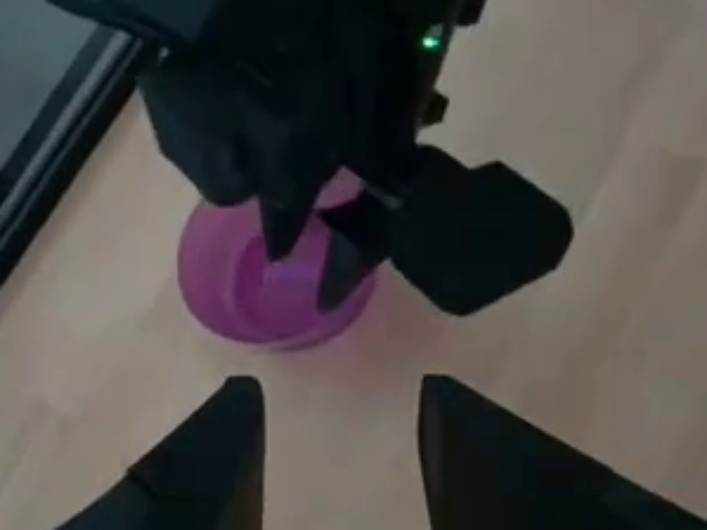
Q: Find which of pixel [526, 382] and pixel [377, 256] lies farther from the camera.
A: pixel [526, 382]
Q: Can you tell me whether pixel [393, 472] or pixel [29, 91] is closer to the camera?
A: pixel [393, 472]
Q: When you look at this picture and think about how far things are from the camera, which would you say is nearer, pixel [386, 270] or pixel [22, 143]?
A: pixel [386, 270]
